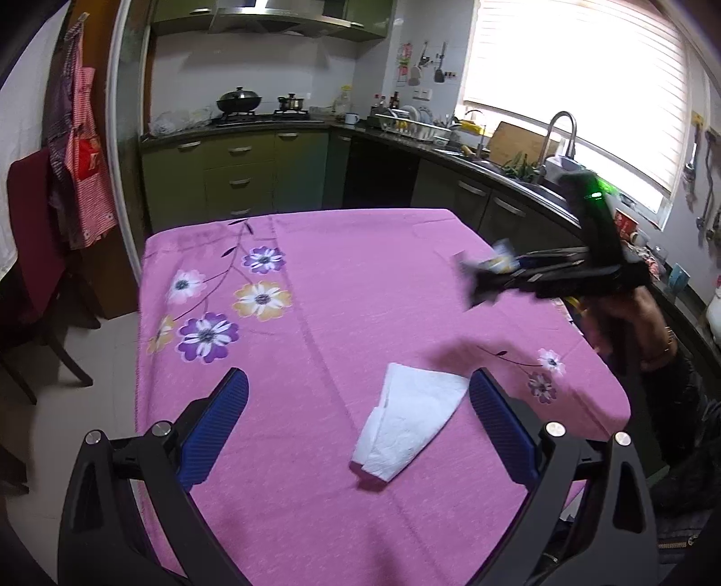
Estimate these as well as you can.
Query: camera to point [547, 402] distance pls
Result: 24.6 cm.
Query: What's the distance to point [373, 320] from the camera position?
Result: 31.7 cm.
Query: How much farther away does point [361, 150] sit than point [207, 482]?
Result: 129.4 cm.
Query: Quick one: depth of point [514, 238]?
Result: 86.5 cm.
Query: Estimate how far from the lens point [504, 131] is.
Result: 118.7 cm.
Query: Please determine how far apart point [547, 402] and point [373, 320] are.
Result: 23.1 cm.
